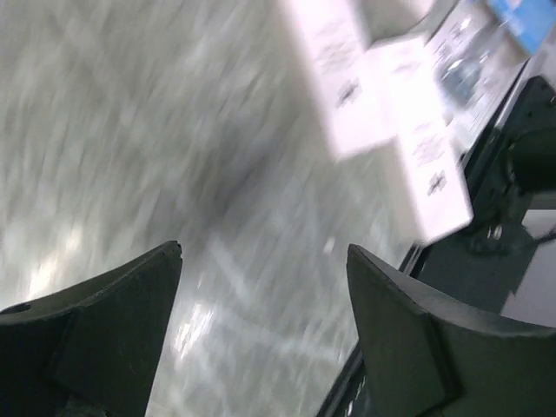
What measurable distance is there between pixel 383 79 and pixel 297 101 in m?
0.069

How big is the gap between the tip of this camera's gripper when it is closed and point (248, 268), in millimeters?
117

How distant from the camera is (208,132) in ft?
0.827

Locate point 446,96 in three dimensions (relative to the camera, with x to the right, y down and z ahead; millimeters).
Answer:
(165, -111, 329)

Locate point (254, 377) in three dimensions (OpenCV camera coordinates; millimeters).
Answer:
(-18, 130, 264)

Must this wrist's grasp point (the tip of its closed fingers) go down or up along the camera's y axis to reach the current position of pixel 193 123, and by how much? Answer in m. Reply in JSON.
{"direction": "up", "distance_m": 0.081}

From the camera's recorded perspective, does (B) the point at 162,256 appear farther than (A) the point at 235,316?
No

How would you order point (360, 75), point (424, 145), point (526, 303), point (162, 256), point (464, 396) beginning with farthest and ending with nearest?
1. point (526, 303)
2. point (424, 145)
3. point (360, 75)
4. point (162, 256)
5. point (464, 396)

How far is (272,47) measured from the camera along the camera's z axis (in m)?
0.270

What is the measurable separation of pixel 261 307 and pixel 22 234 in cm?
17.0

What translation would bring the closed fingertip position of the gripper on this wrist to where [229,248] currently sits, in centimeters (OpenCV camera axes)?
(-3.0, 1.1, 10.8)

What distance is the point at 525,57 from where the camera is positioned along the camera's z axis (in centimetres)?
35.6

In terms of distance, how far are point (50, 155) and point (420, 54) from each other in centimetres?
28.7

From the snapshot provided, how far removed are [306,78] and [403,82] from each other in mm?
85

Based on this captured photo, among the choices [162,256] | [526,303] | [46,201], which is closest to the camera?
[162,256]

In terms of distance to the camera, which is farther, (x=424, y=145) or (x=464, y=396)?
(x=424, y=145)

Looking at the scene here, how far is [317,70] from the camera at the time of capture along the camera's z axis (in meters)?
0.246

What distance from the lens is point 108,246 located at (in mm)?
229

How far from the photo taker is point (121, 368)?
0.308 ft

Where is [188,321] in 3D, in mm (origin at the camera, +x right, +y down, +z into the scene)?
(-65, 80, 247)

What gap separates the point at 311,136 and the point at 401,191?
88mm

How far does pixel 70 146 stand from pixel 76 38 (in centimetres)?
7.2

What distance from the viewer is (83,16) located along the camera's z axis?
0.224m

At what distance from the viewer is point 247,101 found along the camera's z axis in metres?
0.262

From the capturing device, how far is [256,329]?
26.5cm

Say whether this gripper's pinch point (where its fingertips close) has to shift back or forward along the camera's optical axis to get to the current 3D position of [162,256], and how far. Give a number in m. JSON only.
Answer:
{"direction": "back", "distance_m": 0.025}

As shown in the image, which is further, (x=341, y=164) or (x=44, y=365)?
(x=341, y=164)
